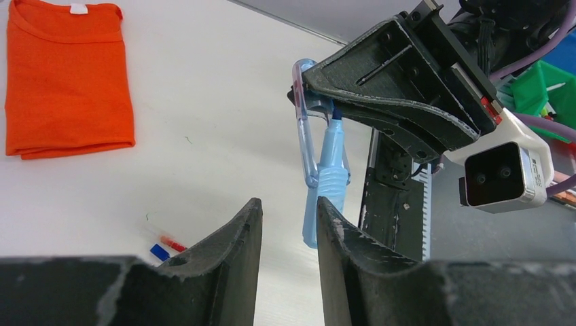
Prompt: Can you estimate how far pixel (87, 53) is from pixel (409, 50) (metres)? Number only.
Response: 0.513

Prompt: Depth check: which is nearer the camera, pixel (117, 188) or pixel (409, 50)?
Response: pixel (409, 50)

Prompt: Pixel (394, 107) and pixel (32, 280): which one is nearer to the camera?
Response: pixel (32, 280)

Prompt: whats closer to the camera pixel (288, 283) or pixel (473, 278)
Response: pixel (473, 278)

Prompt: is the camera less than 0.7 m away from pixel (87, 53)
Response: yes

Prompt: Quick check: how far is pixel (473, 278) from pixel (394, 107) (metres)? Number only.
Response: 0.168

